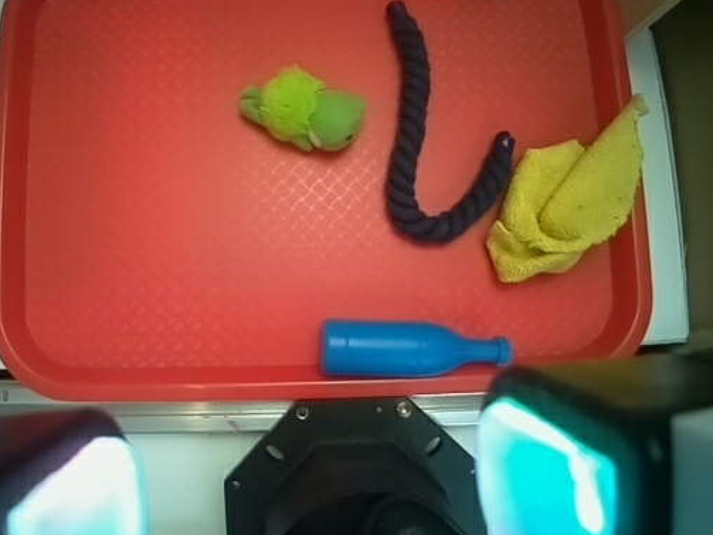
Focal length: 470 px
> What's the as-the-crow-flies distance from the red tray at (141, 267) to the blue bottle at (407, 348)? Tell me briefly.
Straight line: 6.7 in.
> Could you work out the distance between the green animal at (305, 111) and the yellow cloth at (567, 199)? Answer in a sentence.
That's roughly 6.6 in.
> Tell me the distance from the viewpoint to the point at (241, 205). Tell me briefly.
Approximately 11.4 in.
